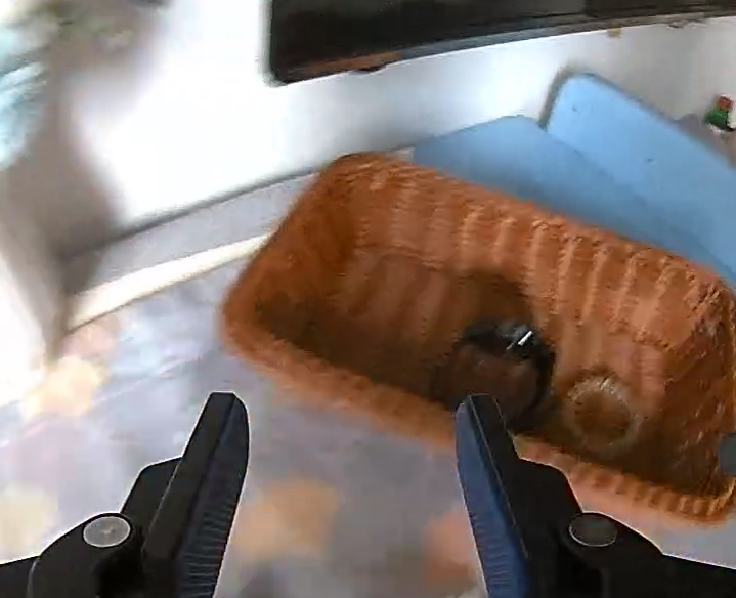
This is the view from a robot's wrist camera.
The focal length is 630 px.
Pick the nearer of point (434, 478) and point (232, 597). Point (232, 597)
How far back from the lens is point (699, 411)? About 337 mm
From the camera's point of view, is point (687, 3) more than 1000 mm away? No
